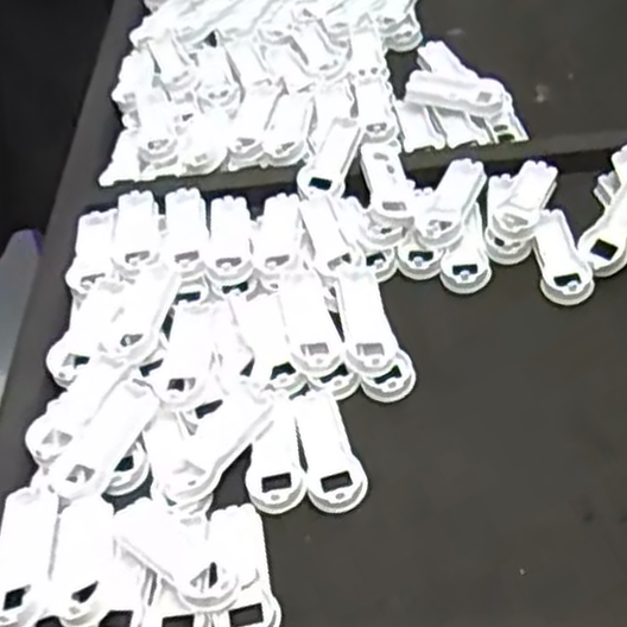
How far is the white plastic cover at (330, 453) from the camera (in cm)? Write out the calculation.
Edge pixels: (300, 395), (347, 511)
Real size ≈ 5.2 cm
Size in pixels = √((347 − 300)² + (511 − 395)²) = 125 px
Focal length ≈ 910 px
Distance = focal length × real size / size in pixels = 910 × 5.2 / 125 = 37.9 cm
